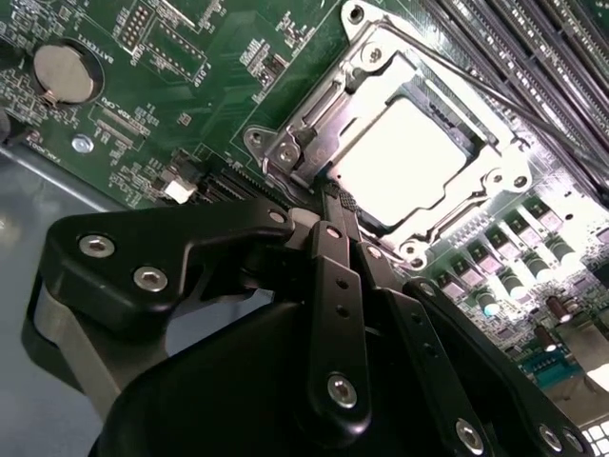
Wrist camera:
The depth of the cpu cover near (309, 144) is 141 millimetres.
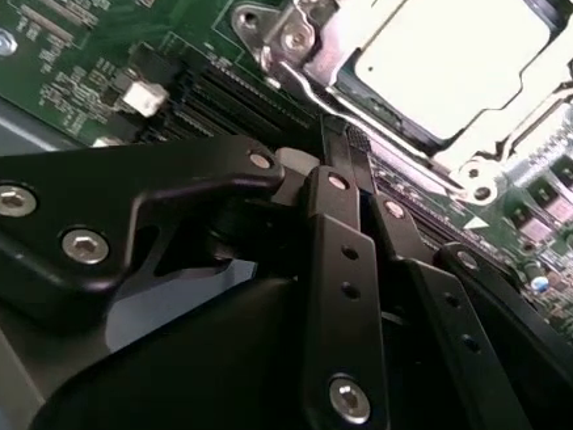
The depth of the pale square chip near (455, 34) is 134 millimetres.
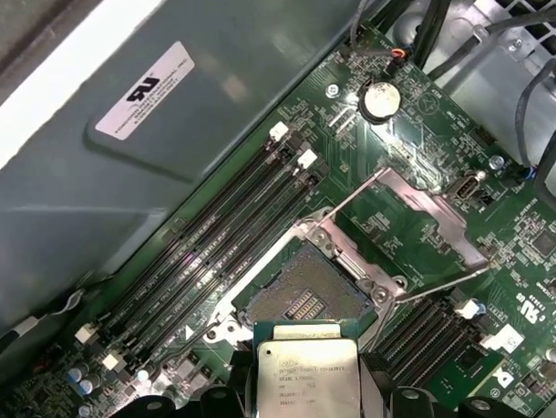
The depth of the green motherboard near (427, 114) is 203 millimetres.
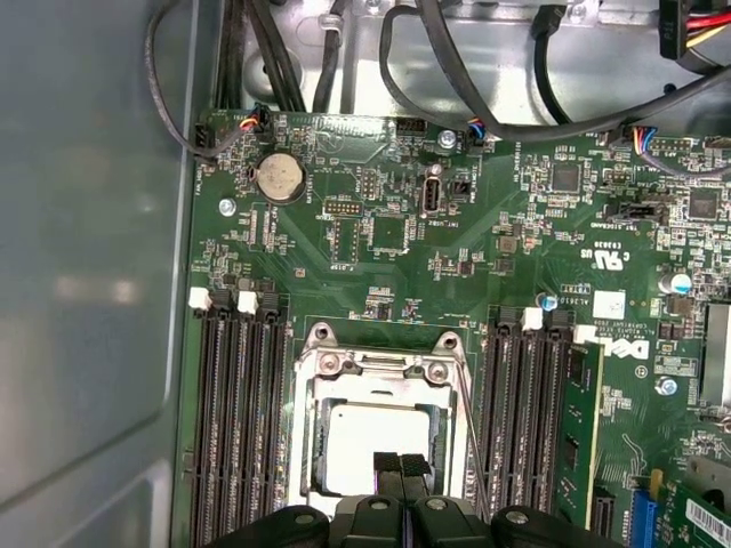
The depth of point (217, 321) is 197 millimetres.
